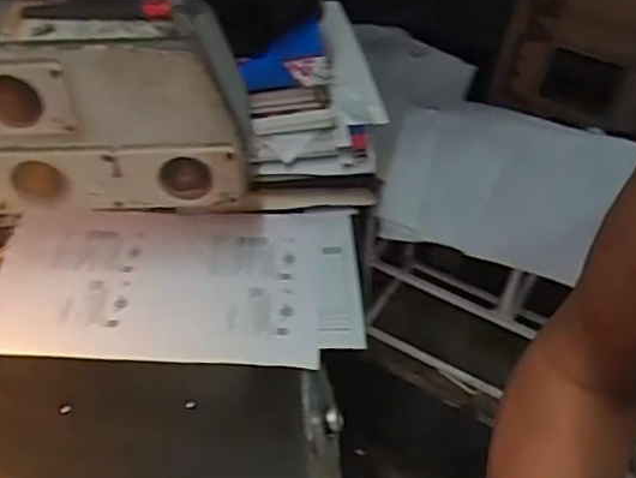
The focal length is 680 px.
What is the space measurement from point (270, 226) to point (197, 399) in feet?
0.80

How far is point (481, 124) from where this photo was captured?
1580mm

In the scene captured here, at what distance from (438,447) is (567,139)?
0.77 metres

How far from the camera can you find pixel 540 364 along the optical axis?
414mm

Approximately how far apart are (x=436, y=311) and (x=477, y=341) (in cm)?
12.8

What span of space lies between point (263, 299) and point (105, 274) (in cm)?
17.9

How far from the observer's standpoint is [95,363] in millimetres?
655

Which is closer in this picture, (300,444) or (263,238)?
(300,444)

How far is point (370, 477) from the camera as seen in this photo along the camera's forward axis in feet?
5.15

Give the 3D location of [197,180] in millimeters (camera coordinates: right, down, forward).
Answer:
(-114, -55, 641)

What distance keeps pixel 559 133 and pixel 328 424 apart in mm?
1108

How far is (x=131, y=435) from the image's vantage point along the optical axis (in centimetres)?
60.2

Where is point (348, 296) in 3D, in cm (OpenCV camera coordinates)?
(3.2, 6.1, 72.6)

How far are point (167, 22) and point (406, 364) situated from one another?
133.1 centimetres

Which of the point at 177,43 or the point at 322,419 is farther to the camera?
the point at 322,419

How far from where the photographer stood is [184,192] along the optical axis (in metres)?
0.65

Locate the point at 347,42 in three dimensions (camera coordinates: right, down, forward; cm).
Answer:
(3.8, -25.8, 91.9)

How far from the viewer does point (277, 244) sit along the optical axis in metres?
0.78

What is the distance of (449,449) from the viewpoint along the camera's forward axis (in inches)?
63.65

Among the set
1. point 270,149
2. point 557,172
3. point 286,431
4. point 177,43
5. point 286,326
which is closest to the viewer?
point 177,43

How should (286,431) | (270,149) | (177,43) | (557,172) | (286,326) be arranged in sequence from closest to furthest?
(177,43)
(286,431)
(286,326)
(270,149)
(557,172)

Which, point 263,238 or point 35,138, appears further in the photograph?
point 263,238

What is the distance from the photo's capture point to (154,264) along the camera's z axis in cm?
75.5
